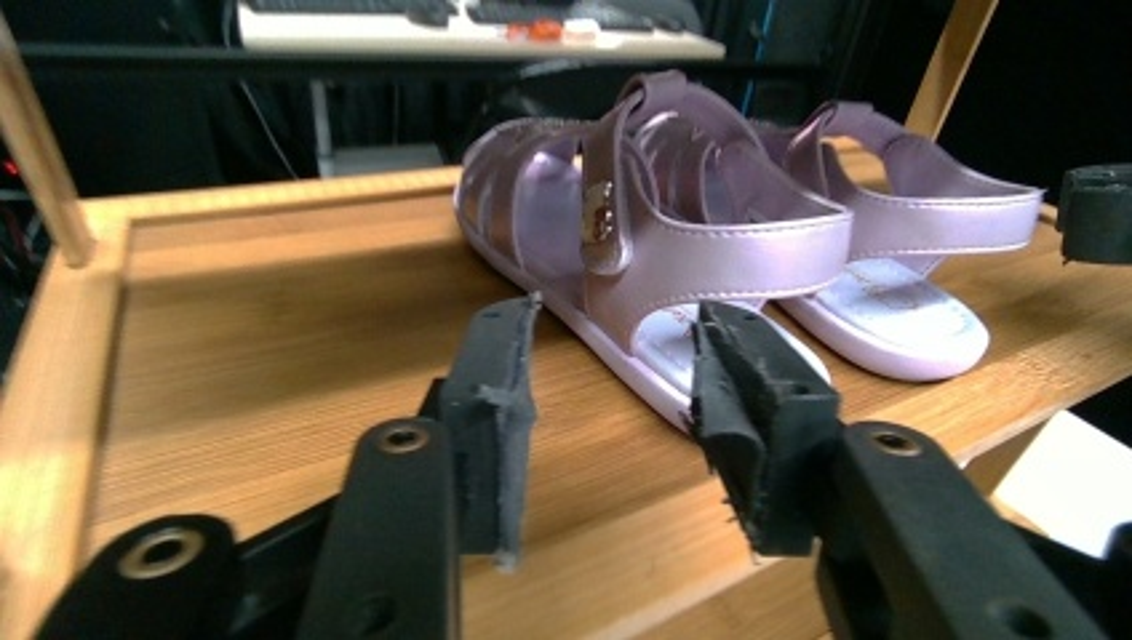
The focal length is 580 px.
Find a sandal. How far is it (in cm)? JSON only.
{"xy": [650, 273], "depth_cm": 14.6}
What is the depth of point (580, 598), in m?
0.116
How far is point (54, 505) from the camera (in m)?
0.119
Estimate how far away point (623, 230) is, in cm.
14.7
